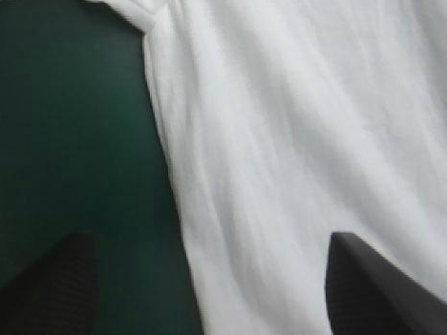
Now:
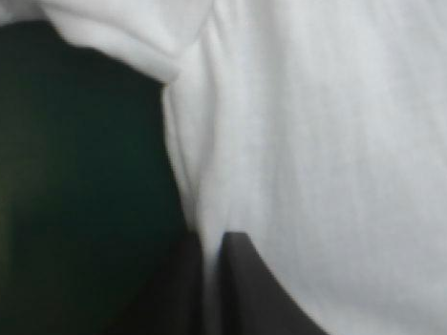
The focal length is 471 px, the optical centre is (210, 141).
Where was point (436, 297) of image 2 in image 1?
[308, 192]
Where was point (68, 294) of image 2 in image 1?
[78, 182]
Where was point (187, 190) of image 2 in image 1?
[155, 118]
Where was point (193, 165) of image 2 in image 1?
[158, 103]
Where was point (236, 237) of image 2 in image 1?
on the gripper
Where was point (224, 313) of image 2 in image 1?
on the gripper
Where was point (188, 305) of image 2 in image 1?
on the gripper
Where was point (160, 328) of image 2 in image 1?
on the gripper
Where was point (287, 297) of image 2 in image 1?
on the gripper
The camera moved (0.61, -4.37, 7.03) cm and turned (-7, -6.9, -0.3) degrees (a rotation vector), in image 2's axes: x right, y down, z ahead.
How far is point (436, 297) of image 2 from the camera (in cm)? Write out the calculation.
Same point in image 1: (308, 192)
Lens distortion: small
Corrected for the turn = (308, 192) rotated by (7, 6.9, 0.3) degrees = (368, 136)
Shift in y = 136 − 297 = -161 px
Pixels from centre = 136 − 141 = -5 px
Depth = (focal length × move down − pixels from centre × move ahead) / shift = (471 × (-4.37) − (-5) × 7.03) / (-161) = (-2058.27 − (-35.15)) / (-161) = -2023.12 / (-161) = 12.6 cm
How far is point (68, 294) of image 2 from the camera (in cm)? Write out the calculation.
Same point in image 1: (78, 182)
Lens distortion: small
Corrected for the turn = (78, 182) rotated by (7, 6.9, 0.3) degrees = (138, 123)
Shift in y = 123 − 294 = -171 px
Pixels from centre = 123 − 141 = -18 px
Depth = (focal length × move down − pixels from centre × move ahead) / shift = (471 × (-4.37) − (-18) × 7.03) / (-171) = (-2058.27 − (-126.54)) / (-171) = -1931.73 / (-171) = 11.3 cm
